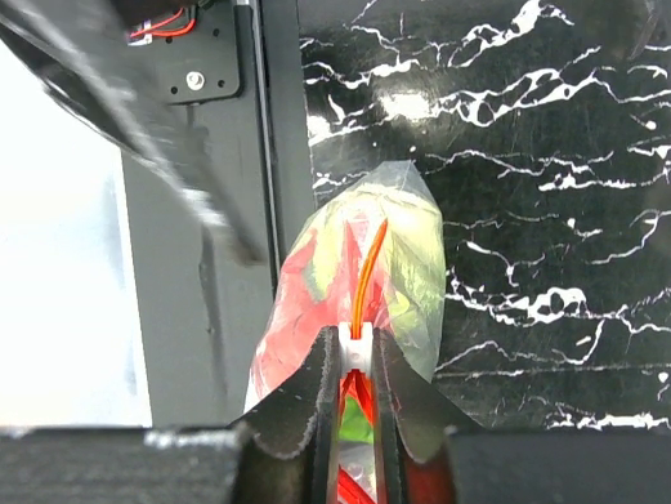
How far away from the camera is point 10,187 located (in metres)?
0.456

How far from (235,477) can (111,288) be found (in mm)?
444

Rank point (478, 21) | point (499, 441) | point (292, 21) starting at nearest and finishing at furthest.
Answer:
1. point (499, 441)
2. point (478, 21)
3. point (292, 21)

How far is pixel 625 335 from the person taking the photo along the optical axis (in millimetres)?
368

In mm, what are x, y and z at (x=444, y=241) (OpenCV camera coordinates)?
(86, -8, 391)

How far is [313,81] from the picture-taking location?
1.329 ft

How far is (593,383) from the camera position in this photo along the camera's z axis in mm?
374

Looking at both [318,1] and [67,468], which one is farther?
[318,1]

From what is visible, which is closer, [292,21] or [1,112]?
[292,21]

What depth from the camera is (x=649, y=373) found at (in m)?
0.366

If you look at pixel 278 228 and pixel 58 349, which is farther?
pixel 58 349

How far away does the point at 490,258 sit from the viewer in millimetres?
385

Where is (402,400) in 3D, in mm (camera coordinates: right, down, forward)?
(12, 27, 89)

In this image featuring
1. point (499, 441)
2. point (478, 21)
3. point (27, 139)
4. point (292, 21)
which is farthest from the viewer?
point (27, 139)

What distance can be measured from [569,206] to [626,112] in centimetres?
7.9

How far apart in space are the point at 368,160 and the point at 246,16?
0.151m

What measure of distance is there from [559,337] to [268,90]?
0.301m

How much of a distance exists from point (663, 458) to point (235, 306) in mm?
404

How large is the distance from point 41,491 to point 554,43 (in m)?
0.421

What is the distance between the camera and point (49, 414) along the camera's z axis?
18.05 inches

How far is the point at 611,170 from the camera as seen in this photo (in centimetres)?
36.7

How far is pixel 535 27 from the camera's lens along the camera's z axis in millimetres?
373

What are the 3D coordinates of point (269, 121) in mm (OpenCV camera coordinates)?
(-52, -105, 414)
